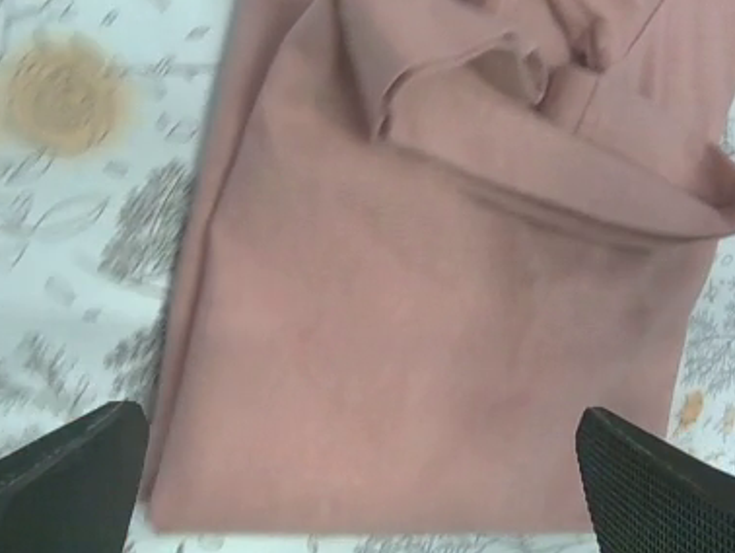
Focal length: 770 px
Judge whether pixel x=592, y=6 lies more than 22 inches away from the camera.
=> No
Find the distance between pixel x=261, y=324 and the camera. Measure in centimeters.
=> 23.0 centimeters
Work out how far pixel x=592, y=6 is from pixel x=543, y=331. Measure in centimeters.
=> 12.6 centimeters
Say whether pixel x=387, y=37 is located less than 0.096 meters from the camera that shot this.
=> No
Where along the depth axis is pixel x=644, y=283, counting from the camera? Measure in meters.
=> 0.336 meters
